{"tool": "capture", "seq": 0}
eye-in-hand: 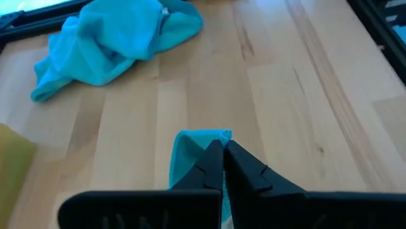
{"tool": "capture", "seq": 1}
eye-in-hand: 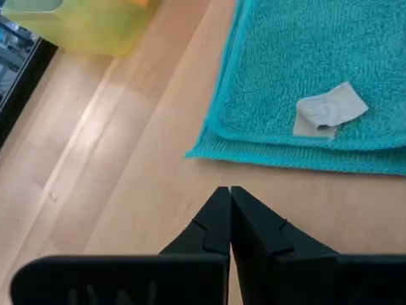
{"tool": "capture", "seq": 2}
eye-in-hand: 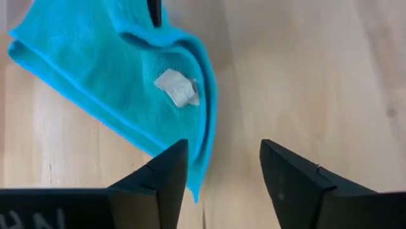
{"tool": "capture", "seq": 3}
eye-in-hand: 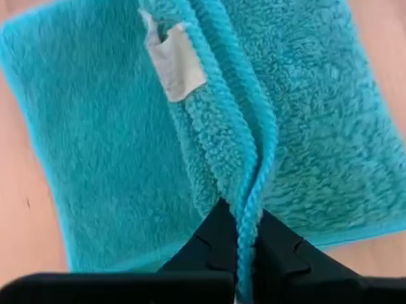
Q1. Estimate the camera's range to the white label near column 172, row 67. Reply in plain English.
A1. From the look of it, the white label near column 172, row 67 is 11.6 centimetres from the camera.

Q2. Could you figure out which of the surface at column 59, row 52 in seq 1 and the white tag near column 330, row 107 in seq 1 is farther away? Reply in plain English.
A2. Of the surface at column 59, row 52 in seq 1 and the white tag near column 330, row 107 in seq 1, the more remote from the camera is the surface at column 59, row 52 in seq 1.

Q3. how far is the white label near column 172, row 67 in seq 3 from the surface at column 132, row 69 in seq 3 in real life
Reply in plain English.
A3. The surface at column 132, row 69 in seq 3 and the white label near column 172, row 67 in seq 3 sit about 3.6 centimetres from each other.

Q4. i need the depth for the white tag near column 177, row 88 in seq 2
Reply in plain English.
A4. The depth of the white tag near column 177, row 88 in seq 2 is 15.7 centimetres.

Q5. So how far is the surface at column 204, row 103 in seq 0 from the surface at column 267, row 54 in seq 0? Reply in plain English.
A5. The straight-line distance between the surface at column 204, row 103 in seq 0 and the surface at column 267, row 54 in seq 0 is 12.9 centimetres.

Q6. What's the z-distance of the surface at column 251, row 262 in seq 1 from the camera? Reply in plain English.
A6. Along the camera's viewing axis, the surface at column 251, row 262 in seq 1 is 7.1 centimetres out.

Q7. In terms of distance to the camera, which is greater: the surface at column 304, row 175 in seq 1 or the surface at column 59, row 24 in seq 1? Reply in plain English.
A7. For the surface at column 304, row 175 in seq 1 versus the surface at column 59, row 24 in seq 1, the deeper object is the surface at column 59, row 24 in seq 1.

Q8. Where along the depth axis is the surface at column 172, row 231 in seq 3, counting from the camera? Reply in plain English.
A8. The z-distance from the camera to the surface at column 172, row 231 in seq 3 is 13.4 centimetres.

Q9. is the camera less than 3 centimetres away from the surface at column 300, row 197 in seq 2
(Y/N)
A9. N

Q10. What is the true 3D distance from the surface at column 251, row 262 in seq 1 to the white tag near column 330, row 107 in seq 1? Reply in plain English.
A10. The segment joining the surface at column 251, row 262 in seq 1 and the white tag near column 330, row 107 in seq 1 has a length of 9.1 centimetres.

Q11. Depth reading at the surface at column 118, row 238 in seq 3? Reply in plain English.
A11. The surface at column 118, row 238 in seq 3 lies at roughly 13.9 centimetres from the camera.

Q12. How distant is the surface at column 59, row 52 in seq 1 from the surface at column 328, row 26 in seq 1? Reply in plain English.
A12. From the surface at column 328, row 26 in seq 1 to the surface at column 59, row 52 in seq 1 it is 32.4 centimetres.

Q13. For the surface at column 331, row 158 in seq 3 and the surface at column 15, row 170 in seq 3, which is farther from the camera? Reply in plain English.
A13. For the surface at column 331, row 158 in seq 3 versus the surface at column 15, row 170 in seq 3, the deeper object is the surface at column 15, row 170 in seq 3.

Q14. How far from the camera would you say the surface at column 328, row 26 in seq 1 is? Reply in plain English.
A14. The surface at column 328, row 26 in seq 1 appears at a camera distance of 14.8 centimetres.

